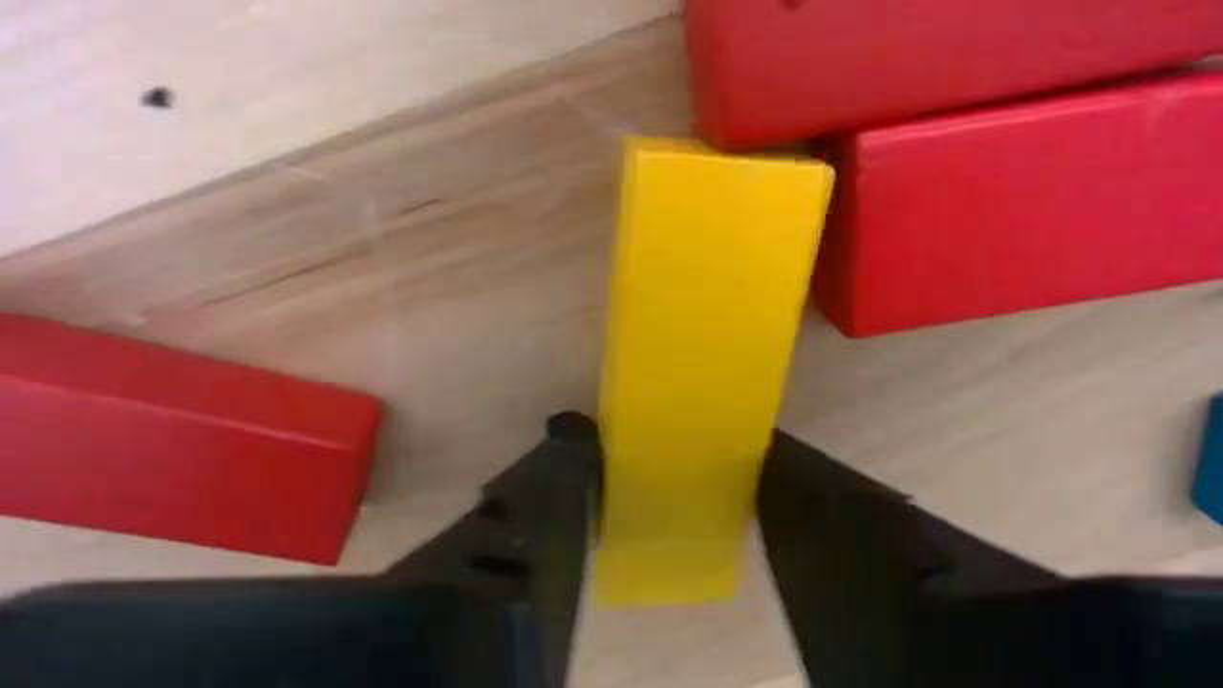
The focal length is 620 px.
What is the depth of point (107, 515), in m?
0.08
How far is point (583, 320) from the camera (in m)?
0.09
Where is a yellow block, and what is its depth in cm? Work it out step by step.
Pixel: (692, 364)
Endpoints: (603, 367), (784, 385)
Span in the image = sqrt((784 - 603)^2 + (385 - 367)^2) = 182 px
Real span: about 2.3 cm
Depth = focal length * real span / span in the image = 620 * 2.3 / 182 = 7.8 cm
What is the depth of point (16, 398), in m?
0.07
